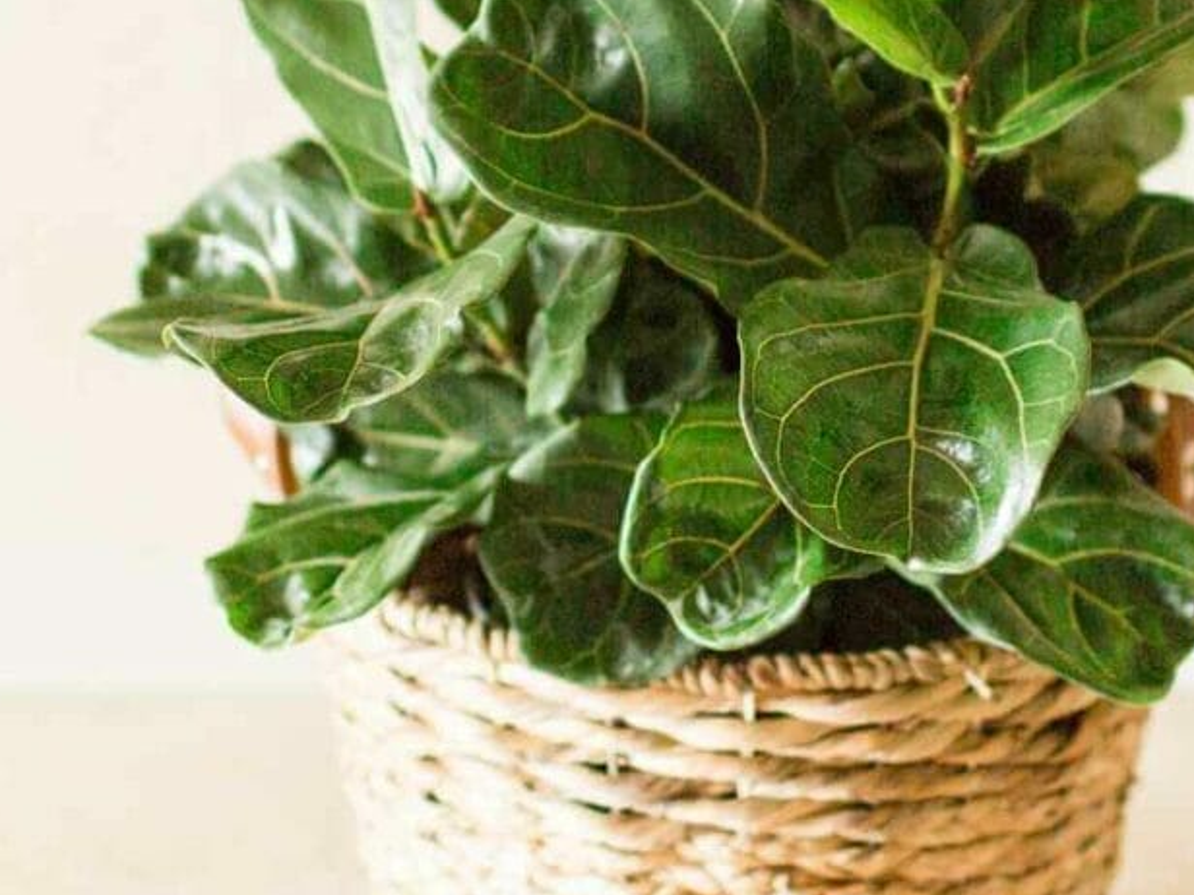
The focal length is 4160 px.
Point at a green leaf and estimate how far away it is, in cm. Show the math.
Pixel: (652, 113)
Opposite edges: (479, 22), (846, 216)
Apparent size = √((846 − 479)² + (216 − 22)²) = 415 px
Physical size ≈ 14.7 cm
Depth = focal length × physical size / apparent size = 4160 × 14.7 / 415 = 147.4 cm
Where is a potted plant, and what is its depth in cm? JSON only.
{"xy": [737, 376], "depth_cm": 155.6}
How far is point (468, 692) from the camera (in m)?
1.545
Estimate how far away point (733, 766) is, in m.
1.520
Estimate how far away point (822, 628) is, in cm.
158.3
